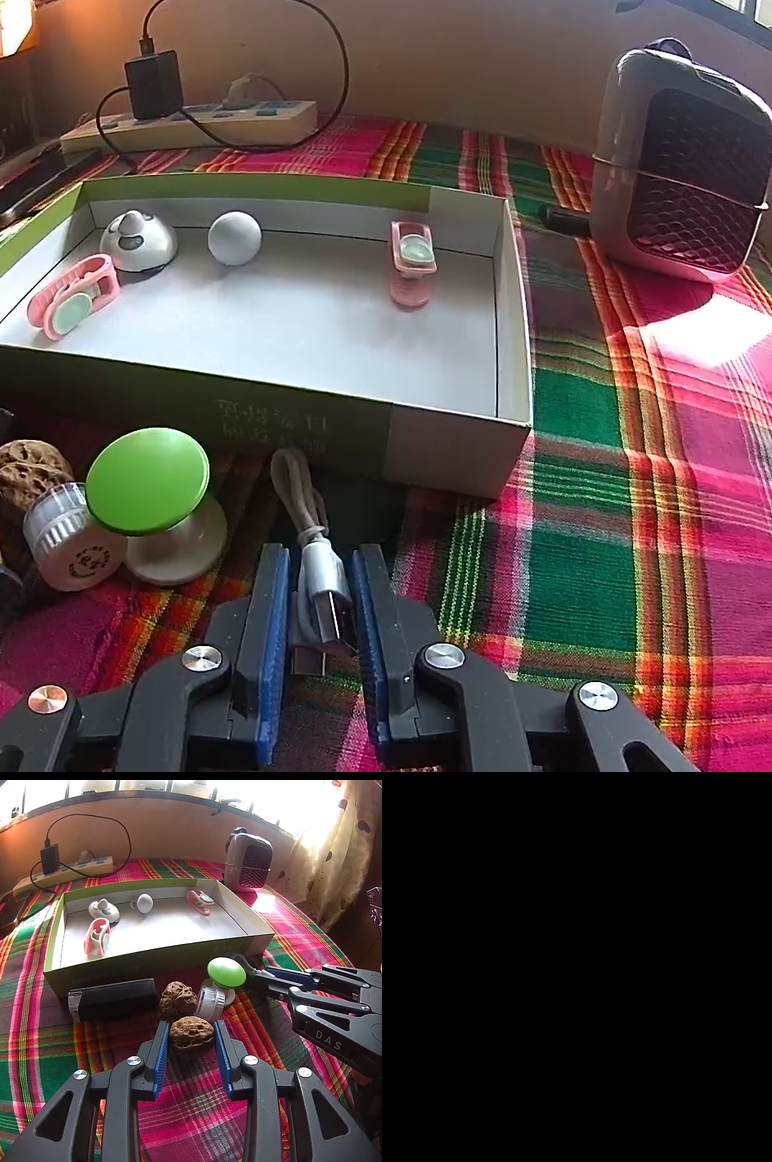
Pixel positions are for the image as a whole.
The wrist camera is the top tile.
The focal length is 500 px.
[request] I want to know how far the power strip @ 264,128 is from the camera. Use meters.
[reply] 0.377 m.
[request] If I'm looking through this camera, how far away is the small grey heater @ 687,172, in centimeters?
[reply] 22.2 cm.
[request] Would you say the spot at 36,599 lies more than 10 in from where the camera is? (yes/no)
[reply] No.
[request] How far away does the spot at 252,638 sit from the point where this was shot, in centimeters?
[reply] 7.8 cm.
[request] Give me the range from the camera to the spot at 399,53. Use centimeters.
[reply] 42.3 cm.
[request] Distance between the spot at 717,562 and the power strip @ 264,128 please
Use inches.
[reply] 16.6 in.
